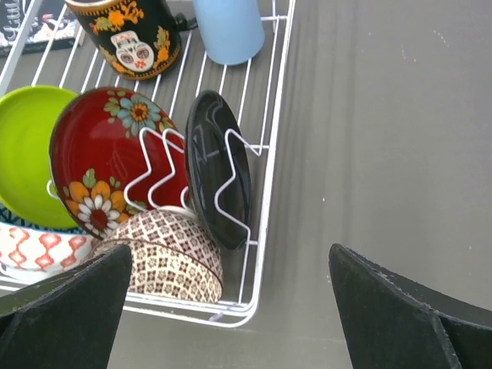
- If the goal is to get the red floral plate located at (96, 150) nearer the photo's vertical midline, should I tap its right or left side?
= left
- If x were measured rightward from the left edge, which of the lime-green plate located at (14, 135) and the image centre would have the higher x, the centre or the object?
= the centre
